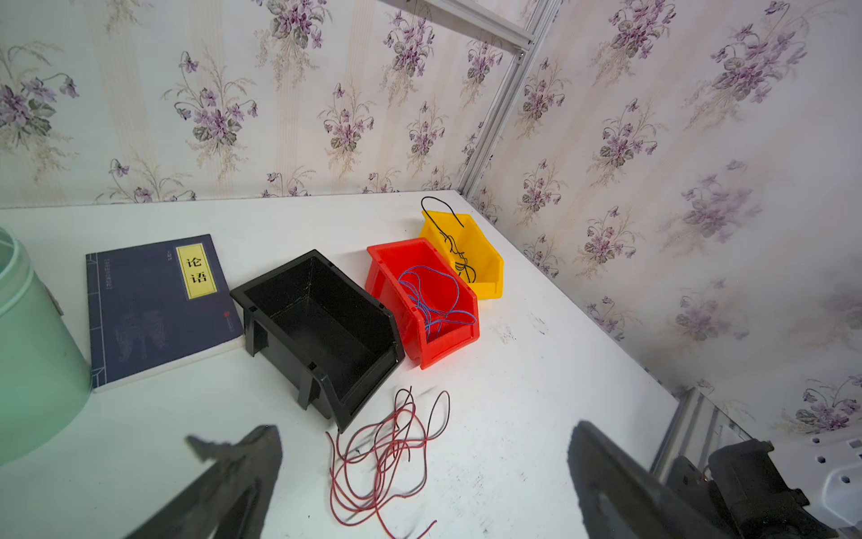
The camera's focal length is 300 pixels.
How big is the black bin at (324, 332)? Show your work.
True size ~ 18.6 cm
Edges: (251, 280), (379, 386)
Apparent size = sqrt((379 - 251)**2 + (386 - 280)**2) = 166 px
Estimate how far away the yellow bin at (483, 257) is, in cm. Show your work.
True size ~ 19.7 cm
Edges: (431, 211), (502, 288)
Apparent size = sqrt((502 - 431)**2 + (288 - 211)**2) = 105 px
Distance = focal length * true size / apparent size = 300 * 19.7 / 105 = 56.3 cm
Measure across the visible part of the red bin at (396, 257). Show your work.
True size ~ 18.5 cm
Edges: (389, 243), (457, 349)
Apparent size = sqrt((457 - 389)**2 + (349 - 243)**2) = 126 px
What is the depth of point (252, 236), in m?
0.498
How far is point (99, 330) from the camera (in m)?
0.319
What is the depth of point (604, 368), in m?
0.581
